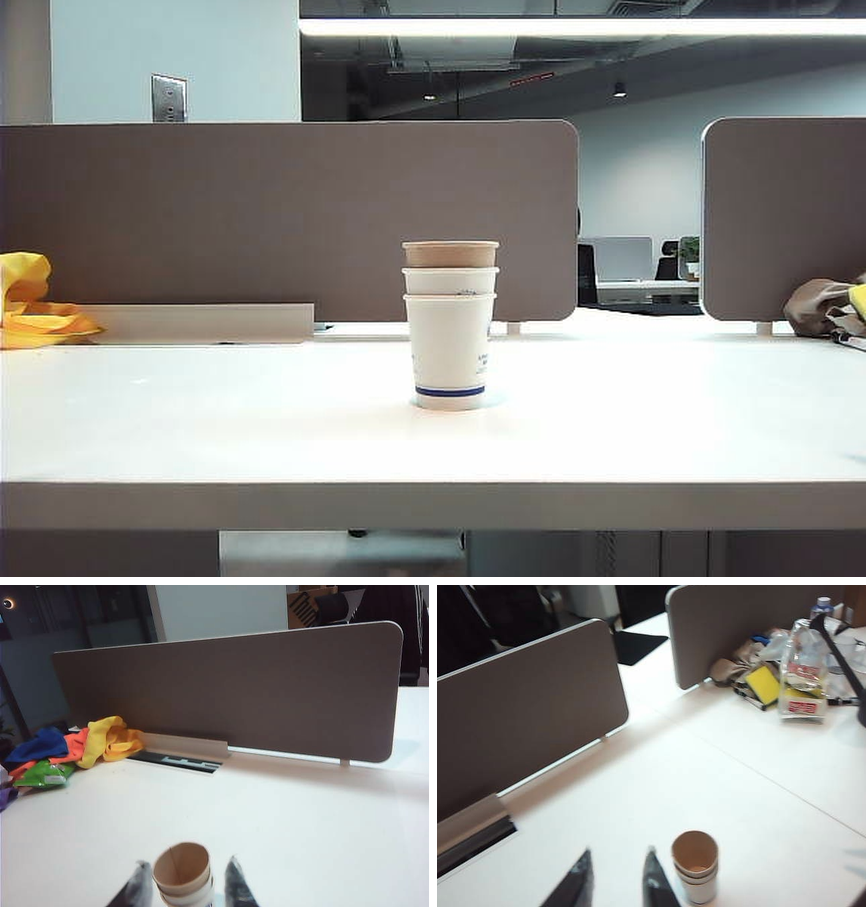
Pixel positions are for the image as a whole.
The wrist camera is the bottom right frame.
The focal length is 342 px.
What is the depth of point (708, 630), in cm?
107.2
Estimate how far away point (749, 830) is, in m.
0.699
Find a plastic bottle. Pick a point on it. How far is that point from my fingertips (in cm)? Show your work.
Where the fingertips would meet: pixel (619, 863), depth ~ 9.5 cm
Plastic bottle: pixel (822, 611), depth ~ 99.9 cm
Forward = object depth - fingertip depth = 99.9 - 9.5 = 90.4 cm
Right of the fingertips ~ 50.1 cm
Down from the fingertips ~ -37.3 cm
Total distance = sqrt(forward**2 + right**2 + down**2) = sqrt(90.4**2 + 50.1**2 + (-37.3)**2) = 109.9 cm
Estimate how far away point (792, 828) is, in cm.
68.7
